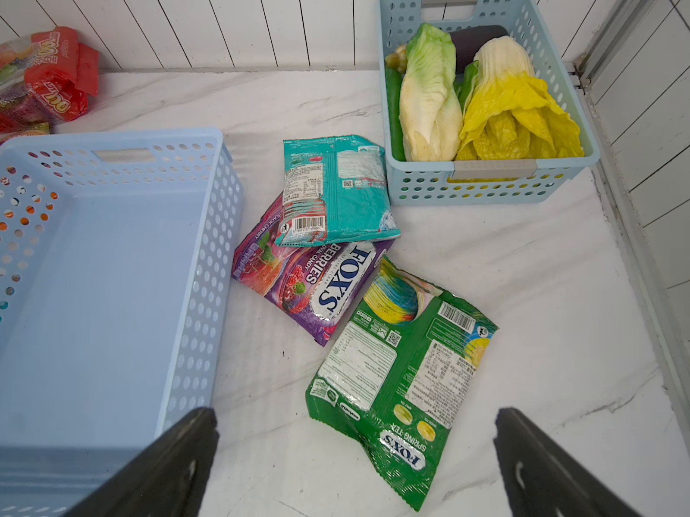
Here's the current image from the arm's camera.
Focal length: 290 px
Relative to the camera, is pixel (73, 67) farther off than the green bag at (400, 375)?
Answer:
yes
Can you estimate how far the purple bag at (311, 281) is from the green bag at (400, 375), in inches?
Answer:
4.9
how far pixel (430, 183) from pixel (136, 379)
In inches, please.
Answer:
14.2
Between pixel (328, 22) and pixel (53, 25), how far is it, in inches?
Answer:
17.6
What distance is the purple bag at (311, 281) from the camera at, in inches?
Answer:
12.2
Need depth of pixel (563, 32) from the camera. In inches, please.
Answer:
17.1
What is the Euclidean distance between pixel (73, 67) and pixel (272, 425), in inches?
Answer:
21.5
